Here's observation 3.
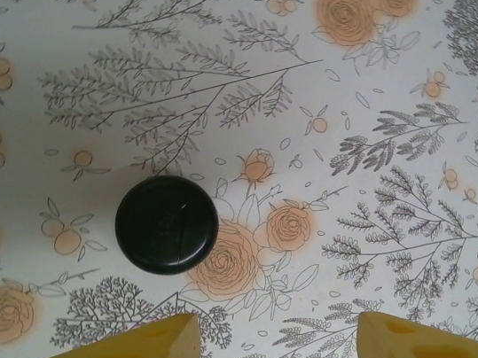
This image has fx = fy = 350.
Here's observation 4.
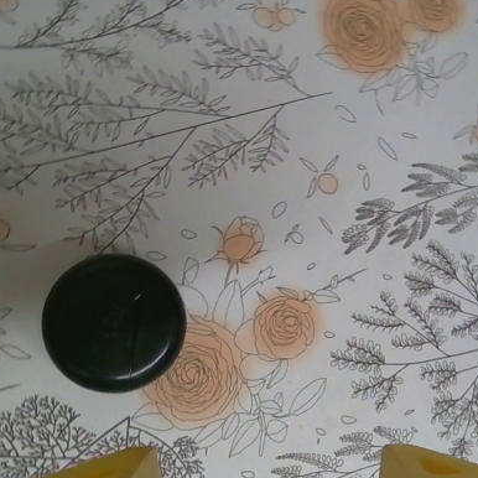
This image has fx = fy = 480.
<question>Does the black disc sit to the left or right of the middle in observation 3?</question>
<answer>left</answer>
